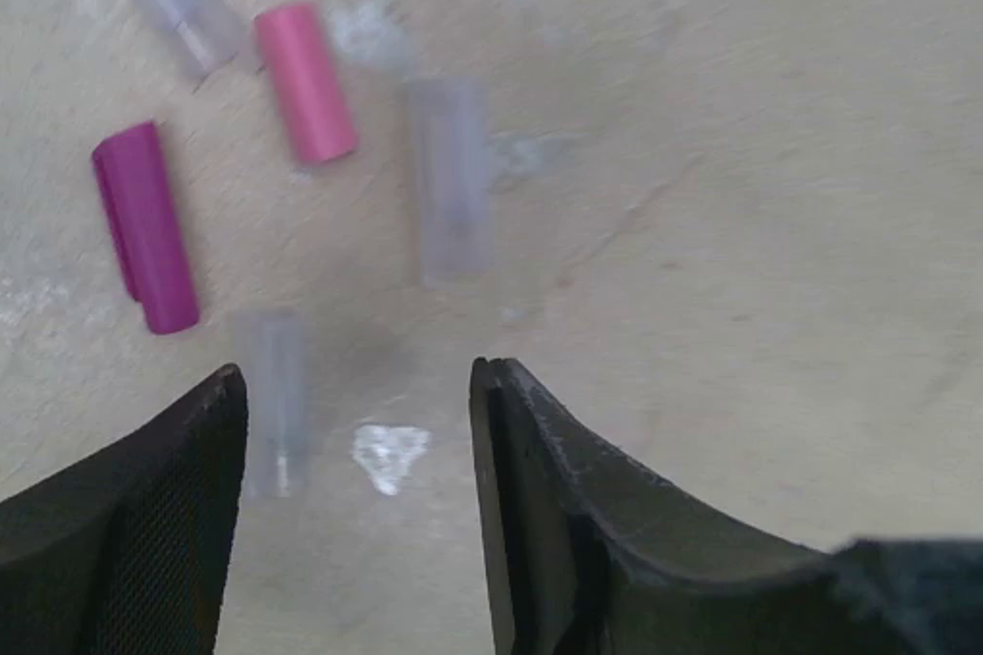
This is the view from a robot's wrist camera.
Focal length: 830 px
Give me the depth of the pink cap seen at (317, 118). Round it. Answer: 16 cm
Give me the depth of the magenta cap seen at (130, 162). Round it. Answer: 16 cm
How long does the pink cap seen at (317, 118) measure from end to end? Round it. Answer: 3 cm
